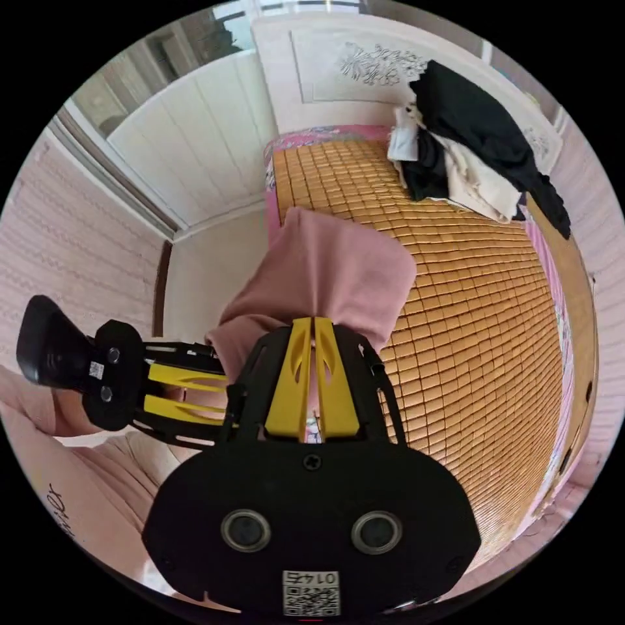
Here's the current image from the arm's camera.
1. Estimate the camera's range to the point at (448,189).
Roughly 0.264 m from the viewpoint.
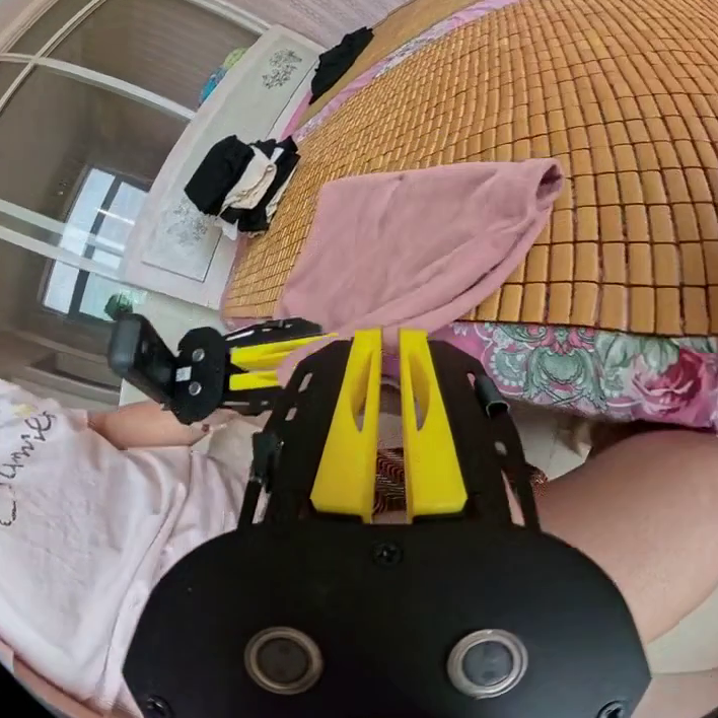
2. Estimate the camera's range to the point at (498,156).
Roughly 0.269 m from the viewpoint.
